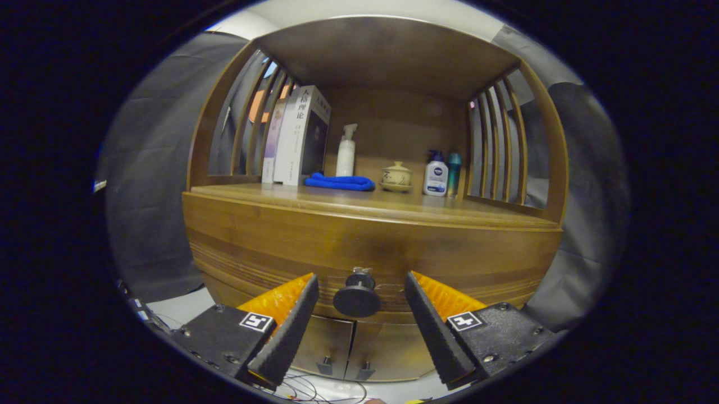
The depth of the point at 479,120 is 377 millimetres.
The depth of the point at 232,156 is 263 millimetres.
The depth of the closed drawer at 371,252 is 148 millimetres.
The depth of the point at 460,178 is 480 millimetres.
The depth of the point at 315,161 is 431 millimetres.
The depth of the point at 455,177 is 468 millimetres.
